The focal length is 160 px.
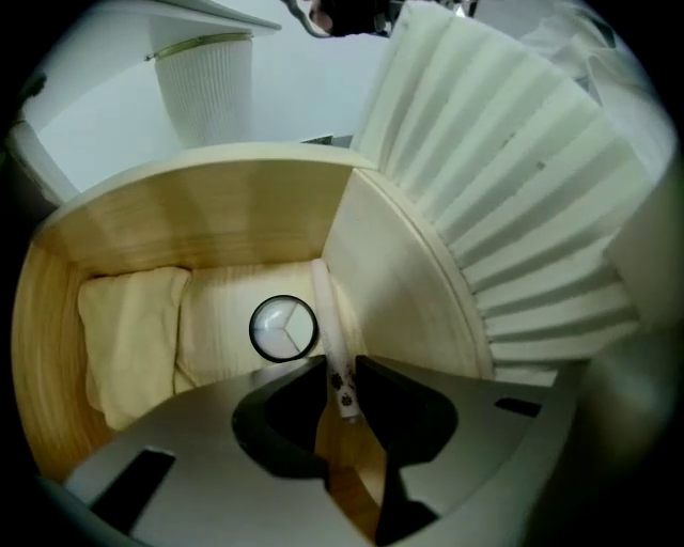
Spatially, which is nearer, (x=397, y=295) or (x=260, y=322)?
(x=397, y=295)

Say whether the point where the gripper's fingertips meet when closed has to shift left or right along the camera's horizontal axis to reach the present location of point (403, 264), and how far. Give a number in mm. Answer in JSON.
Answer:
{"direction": "right", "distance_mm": 20}

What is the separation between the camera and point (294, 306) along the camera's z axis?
11.4 cm

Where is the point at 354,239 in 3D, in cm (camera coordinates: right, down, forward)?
(0.8, -2.0, 8.8)

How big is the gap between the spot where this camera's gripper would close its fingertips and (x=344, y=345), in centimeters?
0.5

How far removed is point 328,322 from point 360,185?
0.283 feet

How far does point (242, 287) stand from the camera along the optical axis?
0.371 feet

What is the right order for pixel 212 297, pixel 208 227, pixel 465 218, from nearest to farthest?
pixel 465 218
pixel 208 227
pixel 212 297

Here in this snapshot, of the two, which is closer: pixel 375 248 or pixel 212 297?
pixel 375 248

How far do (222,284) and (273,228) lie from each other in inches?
2.62

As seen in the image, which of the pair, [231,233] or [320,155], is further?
[231,233]

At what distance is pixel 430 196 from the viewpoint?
0.056m

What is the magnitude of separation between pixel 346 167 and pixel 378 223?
0.029 metres

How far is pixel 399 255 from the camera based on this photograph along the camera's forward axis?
0.224 feet

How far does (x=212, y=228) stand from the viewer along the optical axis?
7.7 centimetres

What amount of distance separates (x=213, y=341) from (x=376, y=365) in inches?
4.58

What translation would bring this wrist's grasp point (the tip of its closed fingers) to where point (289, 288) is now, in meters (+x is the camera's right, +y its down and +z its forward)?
(-0.047, -0.043, 0.010)

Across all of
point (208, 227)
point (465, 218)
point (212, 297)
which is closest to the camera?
point (465, 218)

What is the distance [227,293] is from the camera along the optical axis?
0.359 ft

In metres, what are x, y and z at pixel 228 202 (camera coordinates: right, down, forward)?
(-0.055, -0.036, 0.066)

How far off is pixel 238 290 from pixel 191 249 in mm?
45

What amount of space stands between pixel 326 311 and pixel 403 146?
10.4 centimetres

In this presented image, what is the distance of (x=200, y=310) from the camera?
10.1 cm

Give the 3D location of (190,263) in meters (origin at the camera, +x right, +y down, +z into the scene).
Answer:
(-0.117, -0.009, 0.100)

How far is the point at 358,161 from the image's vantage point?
65 millimetres

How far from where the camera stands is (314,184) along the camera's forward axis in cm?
6.9
